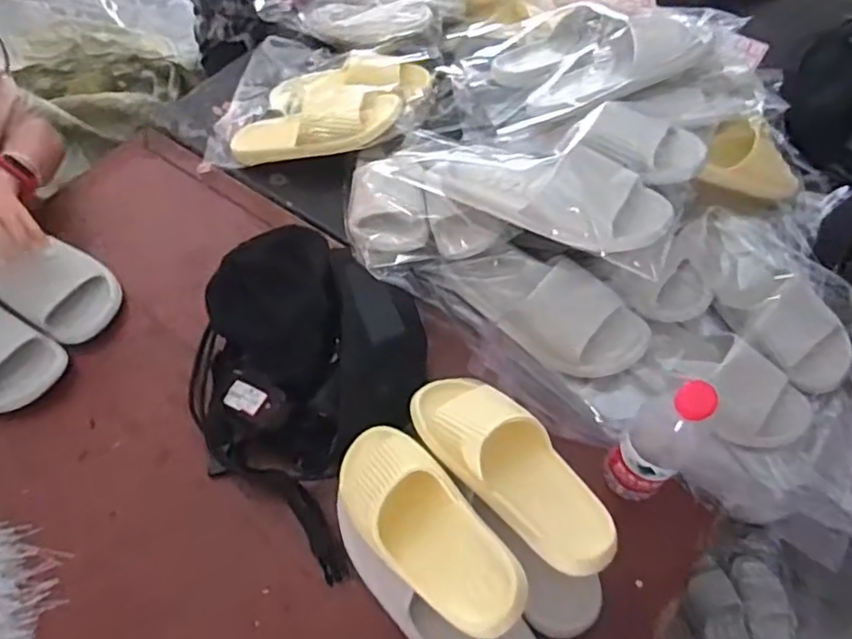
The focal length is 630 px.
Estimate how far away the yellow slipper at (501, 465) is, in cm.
61.9
